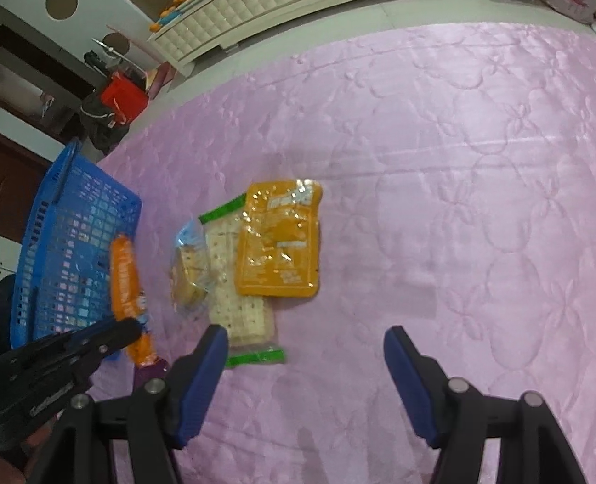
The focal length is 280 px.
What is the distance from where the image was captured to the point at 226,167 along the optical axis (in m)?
0.26

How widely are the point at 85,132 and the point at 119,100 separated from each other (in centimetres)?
149.7

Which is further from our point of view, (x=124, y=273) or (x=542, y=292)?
(x=124, y=273)

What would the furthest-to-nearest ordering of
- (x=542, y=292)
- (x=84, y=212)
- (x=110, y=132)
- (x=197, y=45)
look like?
(x=110, y=132) > (x=197, y=45) > (x=84, y=212) > (x=542, y=292)

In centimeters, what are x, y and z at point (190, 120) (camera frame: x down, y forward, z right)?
(-16.1, 32.5, -14.0)

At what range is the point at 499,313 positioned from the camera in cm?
12.5

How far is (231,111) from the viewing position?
28.9 cm

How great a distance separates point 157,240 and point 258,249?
0.486 feet

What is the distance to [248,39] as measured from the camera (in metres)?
1.20

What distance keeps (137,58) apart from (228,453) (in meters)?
2.18

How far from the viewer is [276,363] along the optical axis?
0.571 feet

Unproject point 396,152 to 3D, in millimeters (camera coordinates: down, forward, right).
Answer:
(-65, 185, 70)

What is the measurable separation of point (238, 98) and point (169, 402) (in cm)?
31.5

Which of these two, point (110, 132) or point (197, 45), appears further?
point (110, 132)

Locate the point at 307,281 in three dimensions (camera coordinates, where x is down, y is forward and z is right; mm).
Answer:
(25, 174, 6)

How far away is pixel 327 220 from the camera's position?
192 millimetres

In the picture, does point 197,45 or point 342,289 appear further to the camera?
point 197,45

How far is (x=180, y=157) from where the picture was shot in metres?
0.30

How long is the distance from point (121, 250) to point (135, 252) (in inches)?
5.08

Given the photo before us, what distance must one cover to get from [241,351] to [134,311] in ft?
0.27

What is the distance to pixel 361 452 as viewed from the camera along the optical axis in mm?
131

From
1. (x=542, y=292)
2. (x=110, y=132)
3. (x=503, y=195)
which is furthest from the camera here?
(x=110, y=132)

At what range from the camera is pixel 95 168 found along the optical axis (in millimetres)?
249
